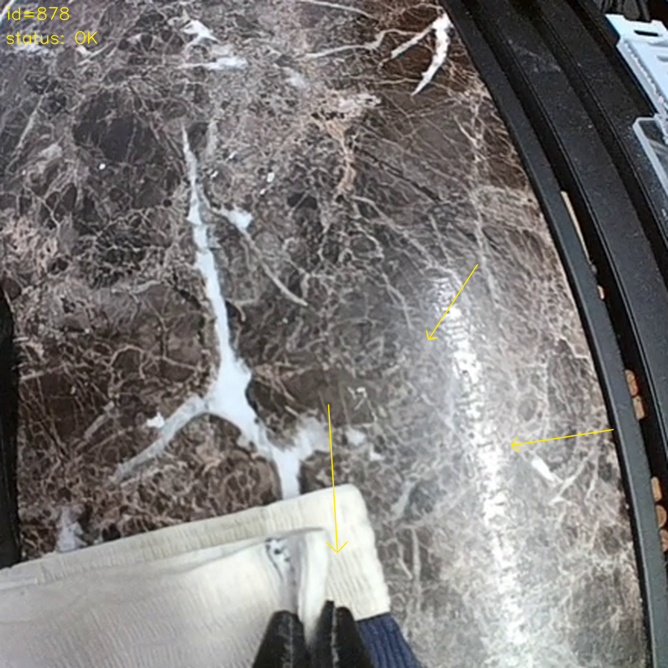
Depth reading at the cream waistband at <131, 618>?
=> 106 millimeters
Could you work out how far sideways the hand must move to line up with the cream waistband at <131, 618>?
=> left by 42 millimeters
